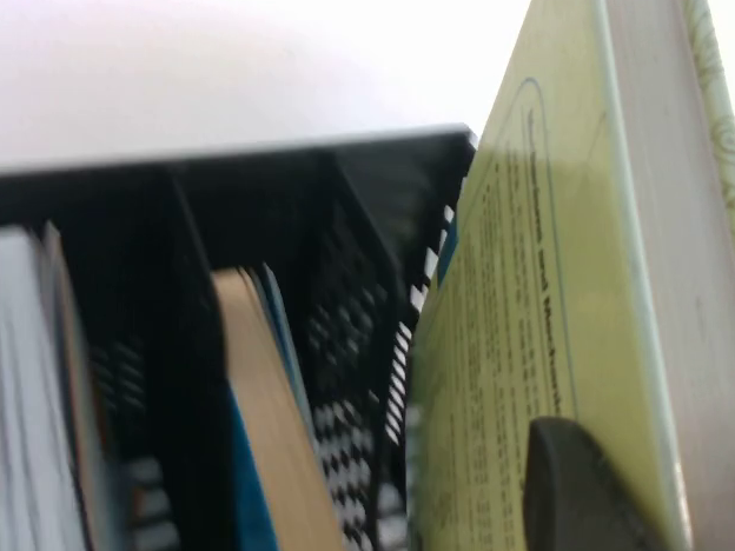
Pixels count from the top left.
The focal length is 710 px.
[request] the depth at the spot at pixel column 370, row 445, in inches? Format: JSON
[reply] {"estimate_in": 14.8}
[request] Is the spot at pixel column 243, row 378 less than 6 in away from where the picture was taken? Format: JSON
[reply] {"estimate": false}
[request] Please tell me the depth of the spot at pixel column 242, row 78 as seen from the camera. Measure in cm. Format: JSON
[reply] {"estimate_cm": 52.6}
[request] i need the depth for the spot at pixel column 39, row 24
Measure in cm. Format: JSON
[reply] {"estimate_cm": 50.7}
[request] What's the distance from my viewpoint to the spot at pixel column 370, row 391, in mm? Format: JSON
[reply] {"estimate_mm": 369}
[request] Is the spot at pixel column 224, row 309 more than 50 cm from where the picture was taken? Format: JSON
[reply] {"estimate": false}
